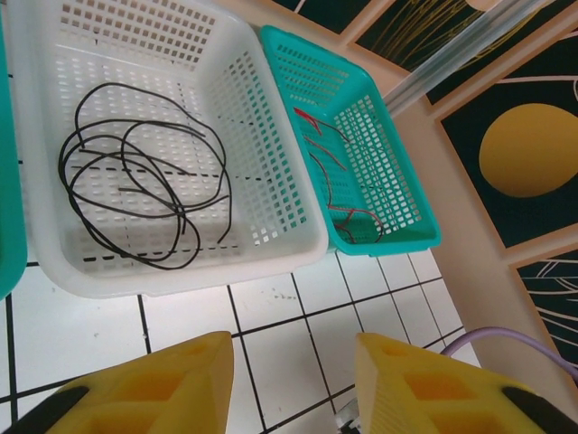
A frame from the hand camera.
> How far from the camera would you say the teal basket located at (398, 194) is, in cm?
60.1cm
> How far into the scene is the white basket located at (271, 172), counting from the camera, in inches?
16.9in
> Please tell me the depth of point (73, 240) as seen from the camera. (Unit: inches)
12.6in
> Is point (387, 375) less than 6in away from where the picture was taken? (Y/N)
Y
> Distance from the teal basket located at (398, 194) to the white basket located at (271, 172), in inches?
10.6in
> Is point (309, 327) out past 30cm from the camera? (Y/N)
Y
